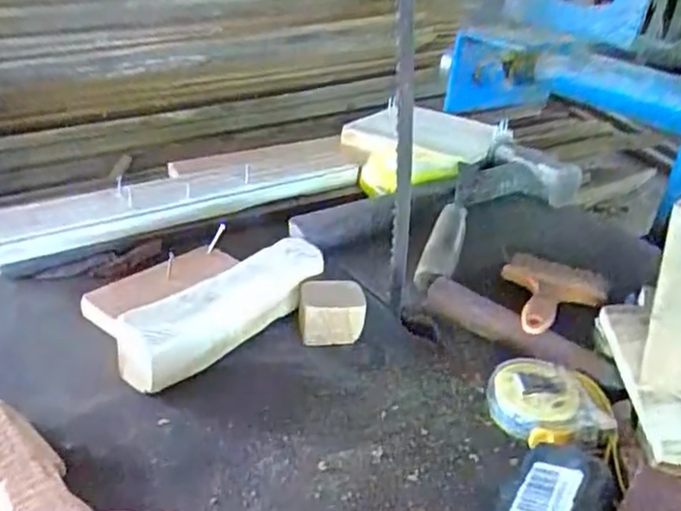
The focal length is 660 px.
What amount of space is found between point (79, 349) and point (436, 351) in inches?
11.01

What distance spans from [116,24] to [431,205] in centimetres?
107.1

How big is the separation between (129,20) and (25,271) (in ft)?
3.439

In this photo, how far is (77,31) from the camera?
1444 mm

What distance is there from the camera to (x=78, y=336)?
516 mm

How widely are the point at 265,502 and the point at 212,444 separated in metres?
0.056

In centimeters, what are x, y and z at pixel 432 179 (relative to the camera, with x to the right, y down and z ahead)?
(10.0, -8.3, 72.9)

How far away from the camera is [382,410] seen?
1.522ft

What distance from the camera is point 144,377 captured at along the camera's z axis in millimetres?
441

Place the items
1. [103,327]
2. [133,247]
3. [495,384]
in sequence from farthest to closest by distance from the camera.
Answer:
[133,247] → [103,327] → [495,384]

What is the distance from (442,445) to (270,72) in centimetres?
130.7

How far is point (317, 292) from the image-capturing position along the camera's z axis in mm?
533

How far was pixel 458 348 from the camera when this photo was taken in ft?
1.761

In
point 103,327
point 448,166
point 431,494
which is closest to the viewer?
point 431,494

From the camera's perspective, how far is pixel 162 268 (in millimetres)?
568

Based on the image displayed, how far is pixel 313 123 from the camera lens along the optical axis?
5.732 feet

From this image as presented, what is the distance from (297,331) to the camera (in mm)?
530

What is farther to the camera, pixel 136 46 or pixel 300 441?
pixel 136 46

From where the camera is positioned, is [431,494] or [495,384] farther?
[495,384]

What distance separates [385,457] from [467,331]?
151 millimetres

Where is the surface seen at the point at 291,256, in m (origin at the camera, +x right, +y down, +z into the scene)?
(-0.039, 0.001, 0.530)

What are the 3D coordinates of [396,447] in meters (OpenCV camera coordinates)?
(0.036, 0.125, 0.437)

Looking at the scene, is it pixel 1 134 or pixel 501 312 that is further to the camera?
pixel 1 134
